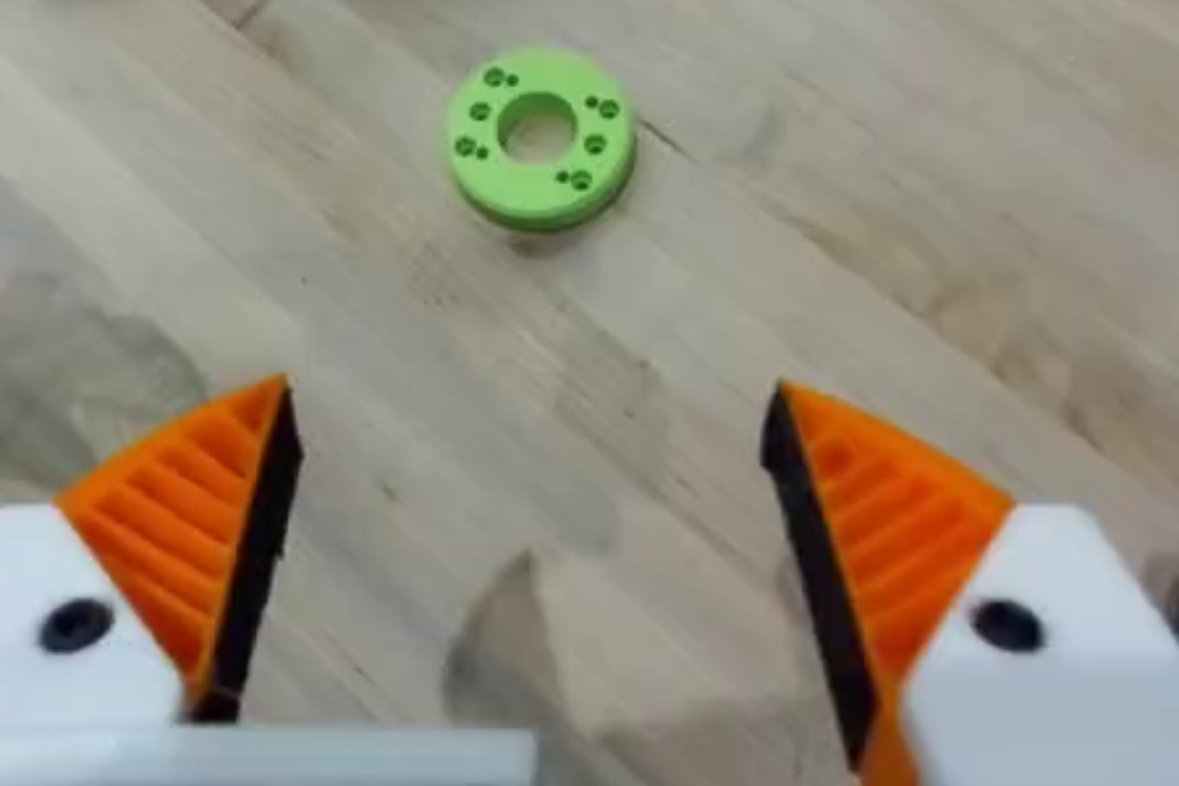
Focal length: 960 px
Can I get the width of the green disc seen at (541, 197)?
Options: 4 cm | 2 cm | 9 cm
9 cm
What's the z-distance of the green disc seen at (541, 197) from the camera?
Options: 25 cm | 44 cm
44 cm
